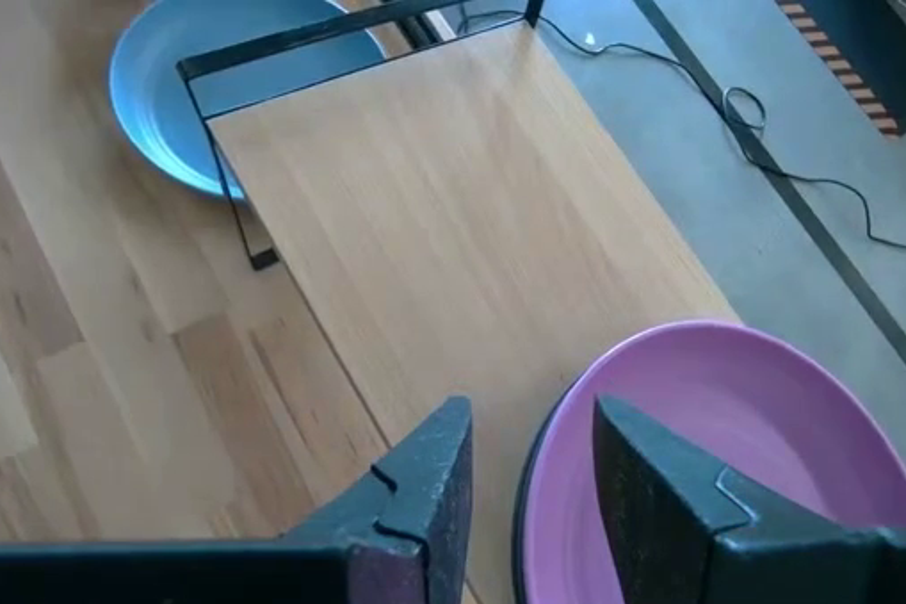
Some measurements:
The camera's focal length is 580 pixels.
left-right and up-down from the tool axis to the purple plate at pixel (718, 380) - Right: 0.10 m, down: 0.07 m
